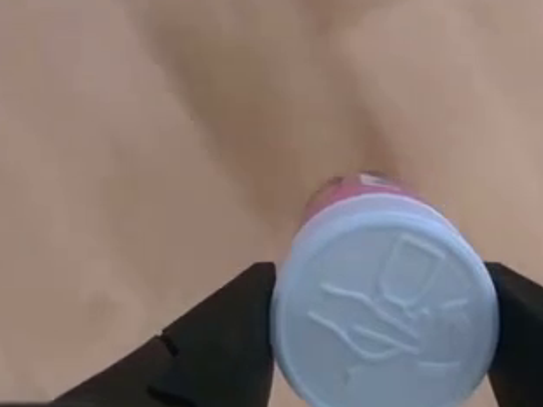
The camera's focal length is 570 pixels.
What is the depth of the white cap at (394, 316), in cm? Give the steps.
Actual size ≈ 3.8 cm
Opposite edges: (278, 278), (495, 350)
Size in the image = √((495 - 278)² + (350 - 278)²) = 229 px
Distance = focal length × actual size / size in the image = 570 × 3.8 / 229 = 9.5 cm
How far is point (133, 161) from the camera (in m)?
0.180
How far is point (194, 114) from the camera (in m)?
0.179
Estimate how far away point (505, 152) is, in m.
0.191
